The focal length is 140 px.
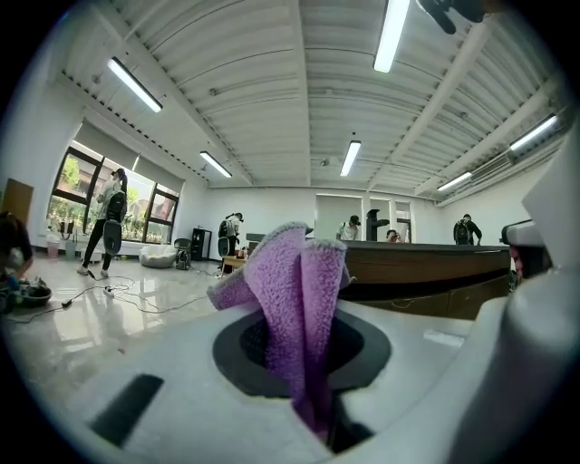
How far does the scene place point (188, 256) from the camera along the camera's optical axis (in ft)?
8.693

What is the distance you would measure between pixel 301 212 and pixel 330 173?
4.871 ft

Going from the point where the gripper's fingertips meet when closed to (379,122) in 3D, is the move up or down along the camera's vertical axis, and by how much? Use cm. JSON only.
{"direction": "up", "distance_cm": 190.9}

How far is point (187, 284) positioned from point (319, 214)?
3835mm

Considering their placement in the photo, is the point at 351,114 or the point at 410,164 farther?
the point at 410,164

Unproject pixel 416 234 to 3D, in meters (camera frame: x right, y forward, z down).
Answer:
(4.048, 3.689, 0.197)

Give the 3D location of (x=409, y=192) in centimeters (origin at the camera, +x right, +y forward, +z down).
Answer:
(390.2, 381.1, -122.8)

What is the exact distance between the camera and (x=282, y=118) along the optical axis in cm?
203.0

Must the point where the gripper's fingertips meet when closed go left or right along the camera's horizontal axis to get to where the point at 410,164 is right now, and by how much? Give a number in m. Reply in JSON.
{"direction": "right", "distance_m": 2.896}

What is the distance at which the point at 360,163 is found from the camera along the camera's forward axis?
3099mm

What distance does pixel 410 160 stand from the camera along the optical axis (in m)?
2.522

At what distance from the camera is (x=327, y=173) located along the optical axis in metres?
3.767

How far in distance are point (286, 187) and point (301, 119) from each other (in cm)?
254.9

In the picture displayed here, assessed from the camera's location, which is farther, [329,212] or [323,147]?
[329,212]

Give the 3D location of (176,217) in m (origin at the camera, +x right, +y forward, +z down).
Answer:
(-3.742, 3.525, -0.359)

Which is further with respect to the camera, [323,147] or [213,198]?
[213,198]

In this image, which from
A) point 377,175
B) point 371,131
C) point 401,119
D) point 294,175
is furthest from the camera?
point 294,175

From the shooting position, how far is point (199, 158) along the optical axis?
3.143 meters

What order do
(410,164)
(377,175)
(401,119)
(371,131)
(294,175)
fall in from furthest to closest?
(294,175), (377,175), (410,164), (371,131), (401,119)

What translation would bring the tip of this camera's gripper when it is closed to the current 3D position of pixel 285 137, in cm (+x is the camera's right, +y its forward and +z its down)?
(-21.2, 240.1, -193.0)

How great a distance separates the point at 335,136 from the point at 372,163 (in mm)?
1328

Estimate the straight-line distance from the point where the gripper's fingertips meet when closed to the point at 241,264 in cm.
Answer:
251.7

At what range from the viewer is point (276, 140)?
2.626 meters

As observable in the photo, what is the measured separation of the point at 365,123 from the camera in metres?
1.916

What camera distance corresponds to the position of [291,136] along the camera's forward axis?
2475 mm

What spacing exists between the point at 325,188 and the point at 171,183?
4.902 m

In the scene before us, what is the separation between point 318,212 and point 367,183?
1.856m
